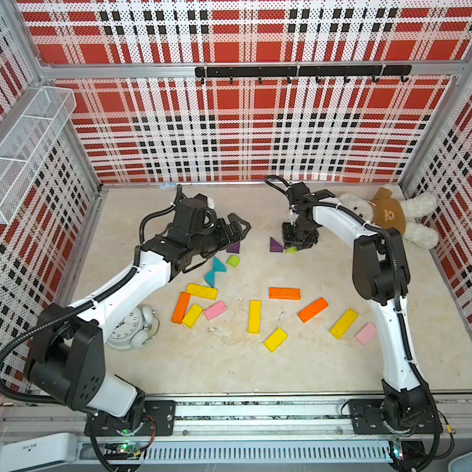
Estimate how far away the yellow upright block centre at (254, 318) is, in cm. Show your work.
Endpoints: (254, 300), (254, 335)
Real size: about 9.4 cm
Size in the image = 335 - 300 = 35 px
Focal length: about 330 px
Depth = focal length * real size / size in the image = 330 * 9.4 / 35 = 88.6 cm
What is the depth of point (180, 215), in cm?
64.8
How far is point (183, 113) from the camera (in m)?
1.047
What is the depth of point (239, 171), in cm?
126.4
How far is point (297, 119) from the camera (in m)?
1.080
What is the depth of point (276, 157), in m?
1.216
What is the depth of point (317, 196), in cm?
79.6
